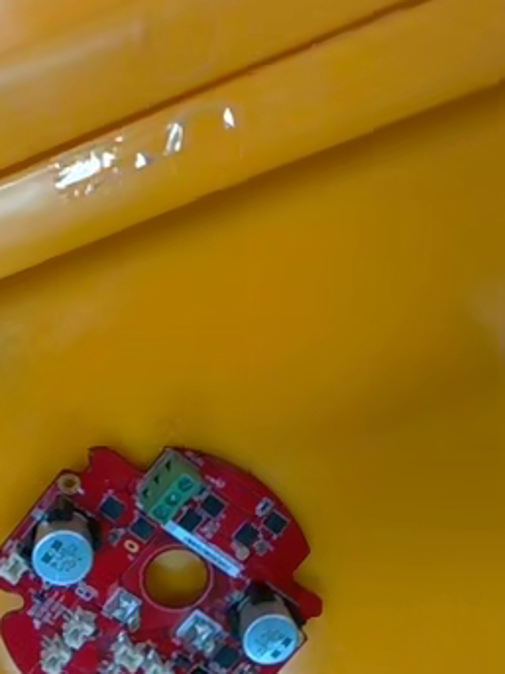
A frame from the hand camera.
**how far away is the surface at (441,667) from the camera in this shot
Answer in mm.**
245 millimetres

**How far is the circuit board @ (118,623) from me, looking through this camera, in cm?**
21.5 centimetres

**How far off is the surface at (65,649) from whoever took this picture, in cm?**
20.8 centimetres

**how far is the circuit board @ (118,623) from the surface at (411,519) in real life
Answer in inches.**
3.6 inches

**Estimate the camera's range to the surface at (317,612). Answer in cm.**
22.7 centimetres

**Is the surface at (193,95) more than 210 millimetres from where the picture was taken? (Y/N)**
N

